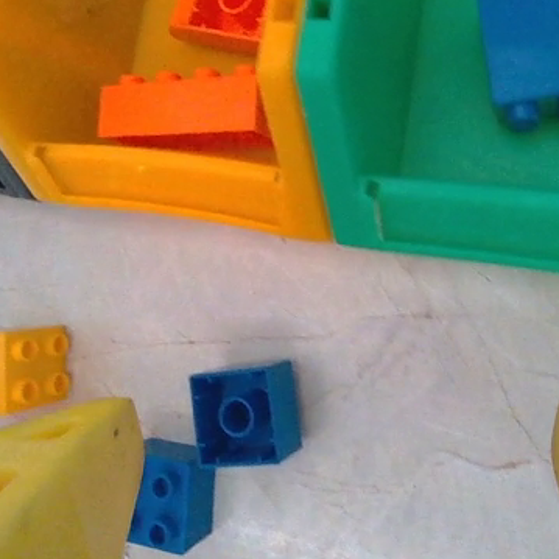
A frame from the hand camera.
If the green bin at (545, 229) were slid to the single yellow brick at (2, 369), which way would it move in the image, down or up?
down
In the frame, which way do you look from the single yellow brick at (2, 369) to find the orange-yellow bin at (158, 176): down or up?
up
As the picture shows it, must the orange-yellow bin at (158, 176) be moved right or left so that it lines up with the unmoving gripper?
right
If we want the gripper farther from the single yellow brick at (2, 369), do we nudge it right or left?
right
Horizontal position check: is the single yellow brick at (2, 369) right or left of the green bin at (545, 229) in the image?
left
